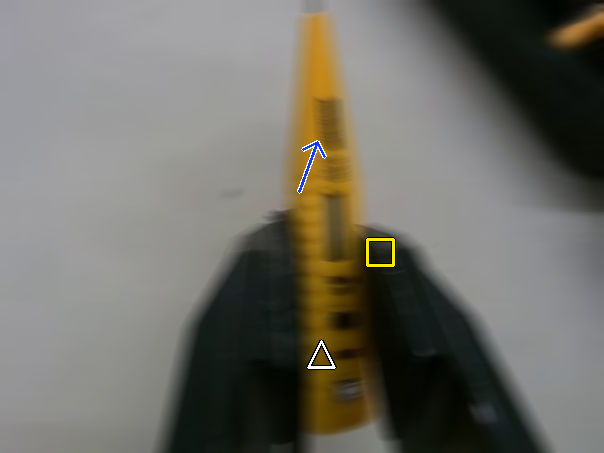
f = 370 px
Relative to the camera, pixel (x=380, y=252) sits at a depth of 7.4 centimeters.
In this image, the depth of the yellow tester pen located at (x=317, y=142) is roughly 9.6 centimeters.
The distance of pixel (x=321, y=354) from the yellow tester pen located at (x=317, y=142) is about 5.2 centimeters.
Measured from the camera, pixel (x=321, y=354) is 7.6 centimeters away.
